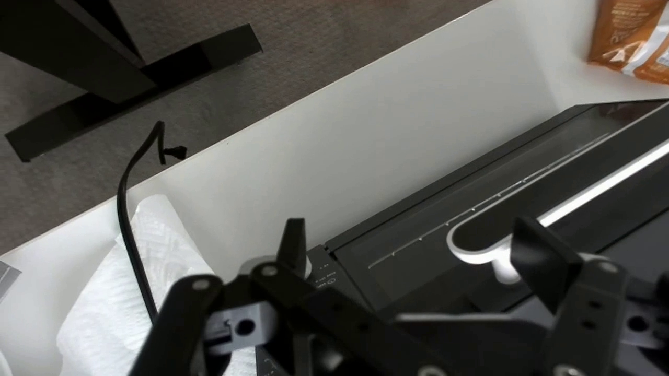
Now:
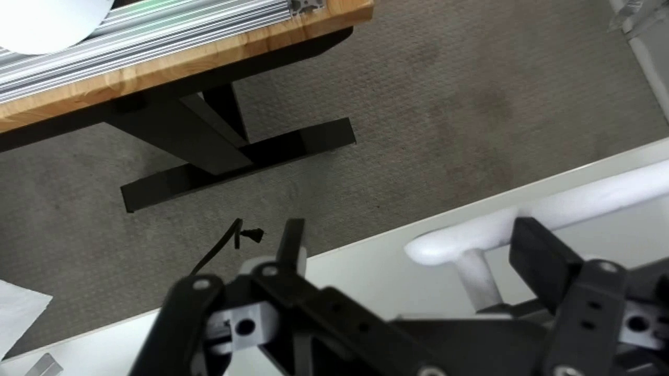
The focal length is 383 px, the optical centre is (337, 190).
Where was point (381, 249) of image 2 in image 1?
[307, 113]
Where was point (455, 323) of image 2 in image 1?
on the gripper
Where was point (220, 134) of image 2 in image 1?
[112, 50]
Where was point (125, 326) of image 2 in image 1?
[73, 225]
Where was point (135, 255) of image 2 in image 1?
[46, 208]
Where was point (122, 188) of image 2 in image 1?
[7, 136]
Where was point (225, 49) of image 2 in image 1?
out of view
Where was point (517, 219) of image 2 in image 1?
on the gripper
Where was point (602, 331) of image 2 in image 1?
on the gripper
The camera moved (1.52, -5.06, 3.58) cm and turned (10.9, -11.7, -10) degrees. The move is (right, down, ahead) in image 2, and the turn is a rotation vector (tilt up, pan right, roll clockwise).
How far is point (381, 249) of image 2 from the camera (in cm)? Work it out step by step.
Same point in image 1: (307, 113)
Lens distortion: small
With the camera's turn undone = (307, 113) rotated by (-10.9, 11.7, 10) degrees = (393, 189)
Shift in y = 189 - 249 = -60 px
Pixels from centre = 189 - 190 = -1 px
Depth = (focal length * move down - pixels from centre * move ahead) / shift = (383 * (-5.06) - (-1) * 3.58) / (-60) = (-1937.98 - (-3.58)) / (-60) = -1934.4 / (-60) = 32.2 cm
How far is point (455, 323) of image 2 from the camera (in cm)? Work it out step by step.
Same point in image 1: it moves with the camera, so can't triangulate
Depth by eye ~ 9.5 cm
